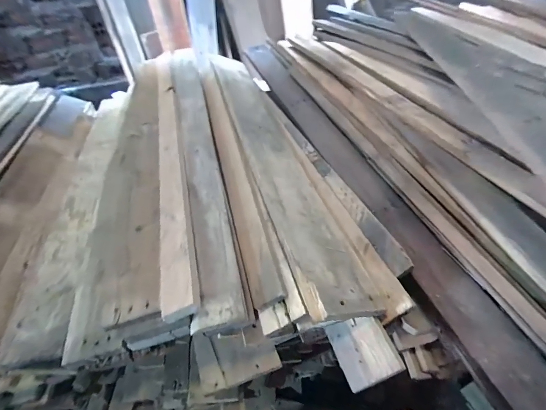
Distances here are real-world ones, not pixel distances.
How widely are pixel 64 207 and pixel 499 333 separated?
93.9cm

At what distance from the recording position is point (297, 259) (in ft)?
1.73

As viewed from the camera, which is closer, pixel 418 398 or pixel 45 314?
pixel 45 314

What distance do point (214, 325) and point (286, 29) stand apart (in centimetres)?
181.3

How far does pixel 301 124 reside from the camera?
0.97 meters

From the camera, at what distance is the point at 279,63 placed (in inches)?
47.76

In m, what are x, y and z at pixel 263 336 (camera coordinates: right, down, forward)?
(-0.017, 0.228, 0.491)

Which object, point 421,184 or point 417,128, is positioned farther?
point 417,128

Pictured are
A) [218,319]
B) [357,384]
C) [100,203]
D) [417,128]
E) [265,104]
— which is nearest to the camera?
[218,319]

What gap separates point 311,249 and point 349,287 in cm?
10.0

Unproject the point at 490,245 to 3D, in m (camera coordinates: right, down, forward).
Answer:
(0.418, 0.079, 0.575)

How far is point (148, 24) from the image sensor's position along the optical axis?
60.38 inches

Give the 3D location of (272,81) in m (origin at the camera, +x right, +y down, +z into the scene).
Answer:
(-0.005, -0.469, 1.157)

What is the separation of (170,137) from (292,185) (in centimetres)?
32.2

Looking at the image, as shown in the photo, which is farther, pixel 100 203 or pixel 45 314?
pixel 100 203

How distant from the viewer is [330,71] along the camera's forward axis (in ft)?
3.69

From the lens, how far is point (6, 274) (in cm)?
58.5

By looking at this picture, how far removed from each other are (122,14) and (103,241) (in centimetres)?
139.6

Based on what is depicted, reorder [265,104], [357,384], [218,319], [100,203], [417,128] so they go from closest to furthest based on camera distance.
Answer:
[218,319]
[357,384]
[100,203]
[417,128]
[265,104]

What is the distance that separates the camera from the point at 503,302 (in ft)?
1.70

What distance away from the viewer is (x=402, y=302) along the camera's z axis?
1.696 feet

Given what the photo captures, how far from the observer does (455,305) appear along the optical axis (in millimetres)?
538

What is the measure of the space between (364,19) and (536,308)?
4.043ft
